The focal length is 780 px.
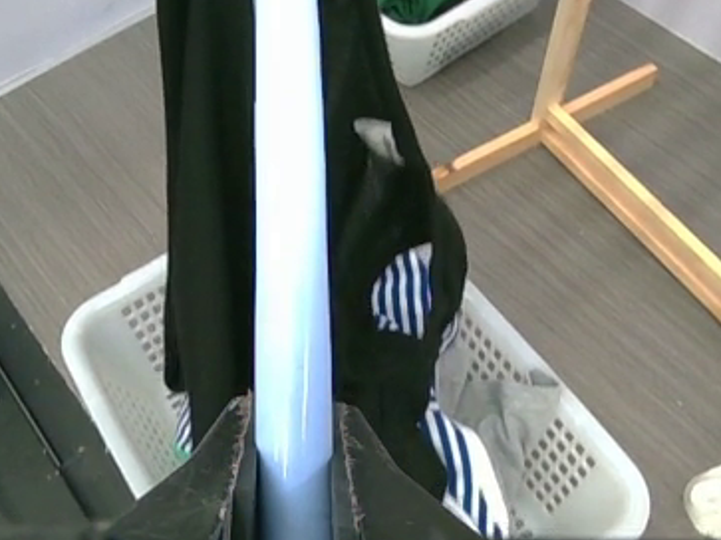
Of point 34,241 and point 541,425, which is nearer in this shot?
point 541,425

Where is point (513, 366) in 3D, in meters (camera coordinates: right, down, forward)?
(0.102, 0.065, 0.526)

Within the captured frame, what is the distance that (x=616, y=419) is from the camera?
1.997 ft

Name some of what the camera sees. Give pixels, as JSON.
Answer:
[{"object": "blue hanger", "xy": [288, 145]}]

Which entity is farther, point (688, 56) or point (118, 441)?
point (688, 56)

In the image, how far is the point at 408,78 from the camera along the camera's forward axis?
0.796 m

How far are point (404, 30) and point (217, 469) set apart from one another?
2.132 feet

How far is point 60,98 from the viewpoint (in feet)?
2.691

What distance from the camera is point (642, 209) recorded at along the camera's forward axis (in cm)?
68.4

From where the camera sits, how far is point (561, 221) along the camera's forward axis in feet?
2.350

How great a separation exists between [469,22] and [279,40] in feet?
2.151

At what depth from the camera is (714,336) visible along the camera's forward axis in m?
0.648

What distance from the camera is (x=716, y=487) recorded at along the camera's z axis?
0.560m

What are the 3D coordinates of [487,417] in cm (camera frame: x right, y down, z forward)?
(8.4, 9.9, 51.9)

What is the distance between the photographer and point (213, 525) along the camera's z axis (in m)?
0.081

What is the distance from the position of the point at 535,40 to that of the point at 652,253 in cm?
28.5

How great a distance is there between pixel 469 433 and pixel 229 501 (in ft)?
1.268

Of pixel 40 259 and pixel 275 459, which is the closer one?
pixel 275 459
